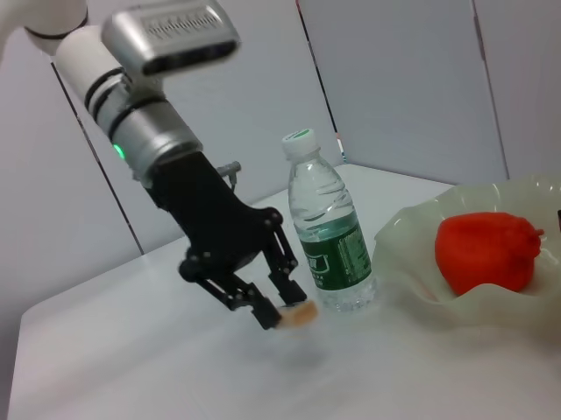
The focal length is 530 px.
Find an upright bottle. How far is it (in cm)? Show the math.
Pixel: (329, 227)
Edges: (296, 132), (355, 308)
Span in the image = sqrt((355 - 296)**2 + (308 - 132)**2) = 186 px
Real span ~ 17.8 cm
Distance = focal length * real span / span in the image = 530 * 17.8 / 186 = 50.7 cm
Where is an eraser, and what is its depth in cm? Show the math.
Pixel: (300, 316)
Edges: (279, 319), (318, 310)
Span in the image = sqrt((318 - 279)**2 + (319 - 310)**2) = 40 px
Real span ~ 3.1 cm
Distance = focal length * real span / span in the image = 530 * 3.1 / 40 = 41.1 cm
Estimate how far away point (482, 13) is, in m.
0.557
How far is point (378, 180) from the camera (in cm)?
84.7
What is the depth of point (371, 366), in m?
0.433
